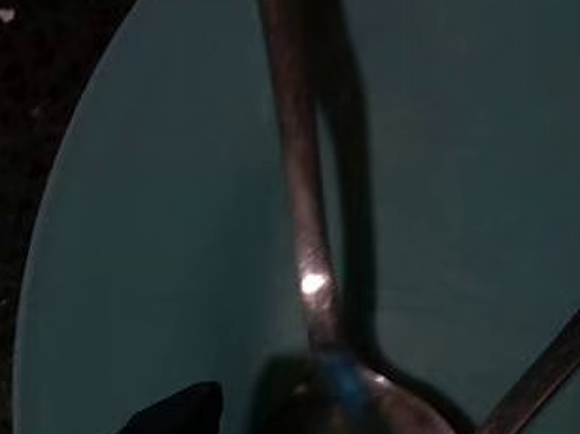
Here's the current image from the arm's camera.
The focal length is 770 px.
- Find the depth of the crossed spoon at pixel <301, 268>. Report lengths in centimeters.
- 12 cm
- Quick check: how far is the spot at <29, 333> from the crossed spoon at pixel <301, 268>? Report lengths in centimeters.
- 5 cm
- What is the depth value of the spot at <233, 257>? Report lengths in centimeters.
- 13 cm
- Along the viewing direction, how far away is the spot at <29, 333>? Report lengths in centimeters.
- 13 cm
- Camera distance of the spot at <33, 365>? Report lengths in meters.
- 0.13 m
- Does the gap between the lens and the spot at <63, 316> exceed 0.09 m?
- Yep
